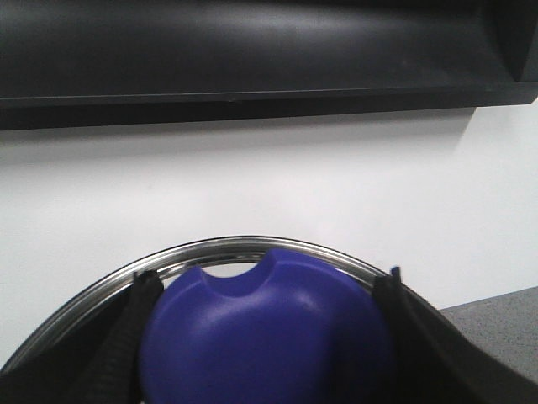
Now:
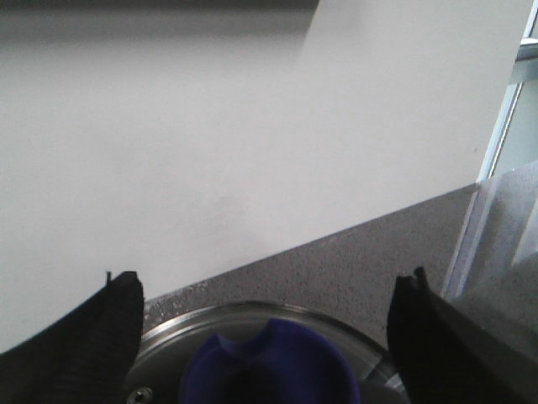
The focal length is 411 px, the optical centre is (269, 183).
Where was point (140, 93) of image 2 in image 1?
[328, 177]
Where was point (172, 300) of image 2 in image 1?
hidden
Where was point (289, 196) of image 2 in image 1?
[433, 265]
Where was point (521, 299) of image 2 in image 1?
out of view
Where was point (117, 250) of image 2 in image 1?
hidden
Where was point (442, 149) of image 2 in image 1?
out of view
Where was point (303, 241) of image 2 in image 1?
[442, 308]
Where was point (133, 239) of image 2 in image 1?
hidden
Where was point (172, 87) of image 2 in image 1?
[351, 172]
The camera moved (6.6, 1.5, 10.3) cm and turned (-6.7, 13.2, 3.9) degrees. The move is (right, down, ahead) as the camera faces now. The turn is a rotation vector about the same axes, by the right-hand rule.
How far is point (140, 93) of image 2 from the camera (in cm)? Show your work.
In image 1: (328, 177)
Lens distortion: small
With the camera's turn undone = (328, 177) rotated by (6.7, -13.2, -3.9) degrees = (231, 128)
Disparity in x = 231 - 140 = 91 px
Pixels from centre = 231 - 269 = -38 px
Depth = (focal length * move right - pixels from centre * move ahead) / disparity = (411 * 6.6 - (-38) * 10.3) / 91 = (2712.6 - (-391.4)) / 91 = 3104 / 91 = 34.1 cm
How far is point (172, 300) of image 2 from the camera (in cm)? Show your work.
In image 1: hidden, so can't triangulate
Estimated depth ~ 44.7 cm
